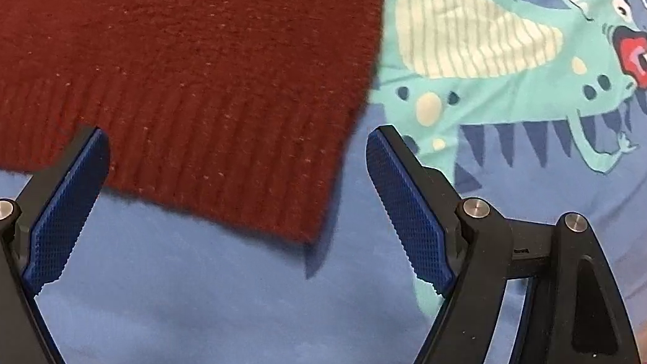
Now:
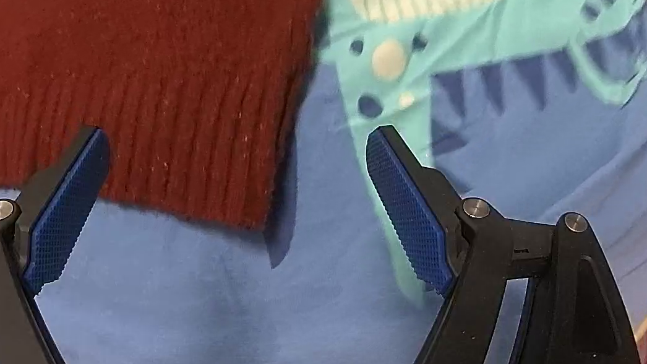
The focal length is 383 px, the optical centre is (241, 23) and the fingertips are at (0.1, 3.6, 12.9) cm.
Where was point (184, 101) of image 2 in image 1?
[245, 119]
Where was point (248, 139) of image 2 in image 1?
[309, 162]
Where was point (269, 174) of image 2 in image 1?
[325, 195]
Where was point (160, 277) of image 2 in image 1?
[192, 280]
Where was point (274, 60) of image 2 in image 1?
[337, 95]
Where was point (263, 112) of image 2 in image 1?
[324, 140]
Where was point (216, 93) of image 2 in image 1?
[279, 116]
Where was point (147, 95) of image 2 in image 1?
[206, 107]
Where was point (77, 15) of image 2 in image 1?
[132, 14]
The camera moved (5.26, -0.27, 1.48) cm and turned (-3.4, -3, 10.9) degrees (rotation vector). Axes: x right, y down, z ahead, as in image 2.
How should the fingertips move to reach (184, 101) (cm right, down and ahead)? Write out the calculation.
Same point in image 1: (245, 119)
Lens distortion: small
Corrected for the turn = (245, 119) rotated by (3.4, 3, -10.9) degrees = (281, 91)
Disparity in x = 281 - 184 = 97 px
Pixels from centre = 281 - 241 = 40 px
Depth = (focal length * move right - pixels from centre * move ahead) / disparity = (383 * 5.26 - 40 * 1.48) / 97 = (2014.58 - 59.2) / 97 = 1955.38 / 97 = 20.2 cm
Right of the camera ~ -3.1 cm
Down from the camera ~ 4.2 cm
From the fingertips = (right, down, depth) - fingertips = (-3.1, 4.2, 20.2) - (0.1, 3.6, 12.9) = (-3.2, 0.6, 7.3) cm
Between the fingers? no
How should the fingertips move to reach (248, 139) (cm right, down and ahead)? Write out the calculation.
Same point in image 1: (309, 162)
Lens distortion: small
Corrected for the turn = (309, 162) rotated by (3.4, 3, -10.9) degrees = (351, 121)
Disparity in x = 351 - 248 = 103 px
Pixels from centre = 351 - 241 = 110 px
Depth = (focal length * move right - pixels from centre * move ahead) / disparity = (383 * 5.26 - 110 * 1.48) / 103 = (2014.58 - 162.8) / 103 = 1851.78 / 103 = 18.0 cm
Right of the camera ~ 0.3 cm
Down from the camera ~ 5.6 cm
From the fingertips = (right, down, depth) - fingertips = (0.3, 5.6, 18.0) - (0.1, 3.6, 12.9) = (0.2, 2.0, 5.1) cm
Between the fingers? no
